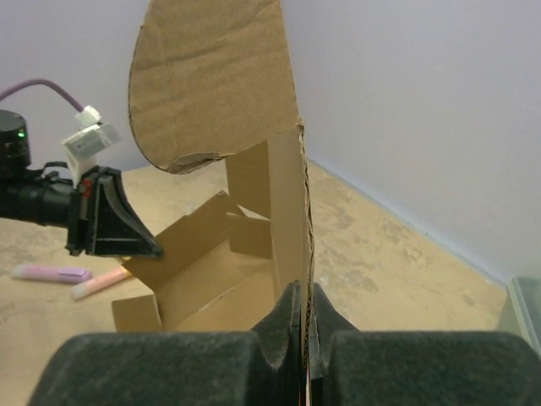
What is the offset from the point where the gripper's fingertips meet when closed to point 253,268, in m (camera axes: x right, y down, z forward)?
(-0.035, 0.054, 0.317)

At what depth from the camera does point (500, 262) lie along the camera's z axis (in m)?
0.61

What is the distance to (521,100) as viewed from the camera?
518mm

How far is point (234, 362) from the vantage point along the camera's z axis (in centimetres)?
3.3

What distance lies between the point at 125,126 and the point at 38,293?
427mm

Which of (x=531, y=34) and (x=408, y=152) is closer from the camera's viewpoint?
(x=531, y=34)

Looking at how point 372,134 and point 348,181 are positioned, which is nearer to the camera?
point 372,134

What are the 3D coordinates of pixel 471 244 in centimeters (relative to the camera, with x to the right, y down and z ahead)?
(37.6, 7.7, 65.0)

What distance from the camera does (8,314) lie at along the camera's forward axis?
0.55 m

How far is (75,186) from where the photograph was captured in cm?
43.6

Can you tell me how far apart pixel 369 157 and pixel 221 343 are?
32.63 inches

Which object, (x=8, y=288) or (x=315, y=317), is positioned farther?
(x=8, y=288)

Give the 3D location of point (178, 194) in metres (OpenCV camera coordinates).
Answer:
(-0.195, -0.017, 0.818)

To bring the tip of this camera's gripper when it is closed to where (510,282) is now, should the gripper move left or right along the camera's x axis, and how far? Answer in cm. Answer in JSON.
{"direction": "right", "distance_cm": 30.5}

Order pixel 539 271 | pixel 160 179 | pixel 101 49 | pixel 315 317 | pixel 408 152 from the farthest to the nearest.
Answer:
pixel 160 179 → pixel 101 49 → pixel 408 152 → pixel 539 271 → pixel 315 317

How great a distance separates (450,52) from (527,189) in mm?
263

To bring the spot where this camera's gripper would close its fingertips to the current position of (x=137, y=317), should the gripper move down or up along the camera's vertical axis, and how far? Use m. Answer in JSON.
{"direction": "down", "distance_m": 0.114}

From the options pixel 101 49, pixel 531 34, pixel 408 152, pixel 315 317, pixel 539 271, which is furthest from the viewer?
pixel 101 49

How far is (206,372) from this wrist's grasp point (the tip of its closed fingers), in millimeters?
117

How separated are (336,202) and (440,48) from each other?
1.190 feet

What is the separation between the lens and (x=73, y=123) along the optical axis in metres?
0.82

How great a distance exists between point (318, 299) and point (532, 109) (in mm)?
574

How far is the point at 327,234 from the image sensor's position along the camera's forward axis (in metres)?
0.71

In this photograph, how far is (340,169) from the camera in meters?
0.91

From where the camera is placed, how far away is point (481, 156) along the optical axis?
595mm

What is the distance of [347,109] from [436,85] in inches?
9.51

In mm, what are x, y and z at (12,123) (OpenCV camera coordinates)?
(-270, -83, 415)
